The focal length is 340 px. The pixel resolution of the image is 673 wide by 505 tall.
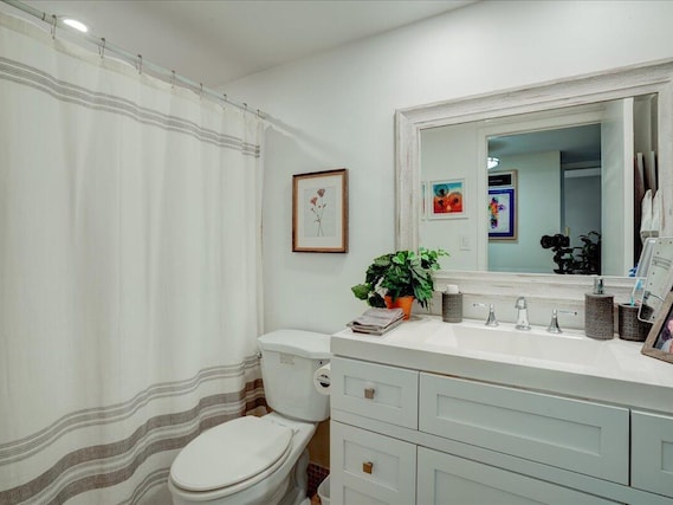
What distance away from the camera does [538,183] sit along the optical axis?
135 centimetres

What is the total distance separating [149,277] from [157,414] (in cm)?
62

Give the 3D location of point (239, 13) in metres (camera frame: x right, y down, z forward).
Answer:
(-0.44, -1.09, 1.56)

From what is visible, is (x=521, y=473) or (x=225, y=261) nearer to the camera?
(x=521, y=473)

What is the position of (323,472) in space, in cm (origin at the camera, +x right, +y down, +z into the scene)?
(-7, 120, 185)

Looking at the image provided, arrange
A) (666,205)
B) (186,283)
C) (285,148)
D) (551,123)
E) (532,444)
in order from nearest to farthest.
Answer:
(532,444)
(666,205)
(551,123)
(186,283)
(285,148)

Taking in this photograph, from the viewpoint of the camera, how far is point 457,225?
151 cm

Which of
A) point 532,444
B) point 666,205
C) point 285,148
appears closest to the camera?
point 532,444

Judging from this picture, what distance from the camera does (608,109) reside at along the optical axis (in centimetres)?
122

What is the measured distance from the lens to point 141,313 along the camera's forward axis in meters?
1.48

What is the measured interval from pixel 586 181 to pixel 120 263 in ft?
6.10

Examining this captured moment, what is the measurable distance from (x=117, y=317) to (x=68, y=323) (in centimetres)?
16

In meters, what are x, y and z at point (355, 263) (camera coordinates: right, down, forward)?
(0.10, 0.06, 1.76)

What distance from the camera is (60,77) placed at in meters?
1.24

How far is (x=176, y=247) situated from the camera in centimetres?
162

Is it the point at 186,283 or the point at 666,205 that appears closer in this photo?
the point at 666,205

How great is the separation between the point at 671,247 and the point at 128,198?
1.99 metres

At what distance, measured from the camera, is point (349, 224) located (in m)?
1.78

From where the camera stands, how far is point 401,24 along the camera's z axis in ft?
5.20

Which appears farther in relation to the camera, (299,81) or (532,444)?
(299,81)

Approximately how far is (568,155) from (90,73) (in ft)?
6.11

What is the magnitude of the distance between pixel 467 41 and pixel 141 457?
89.2 inches

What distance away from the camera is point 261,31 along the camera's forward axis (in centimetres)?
169
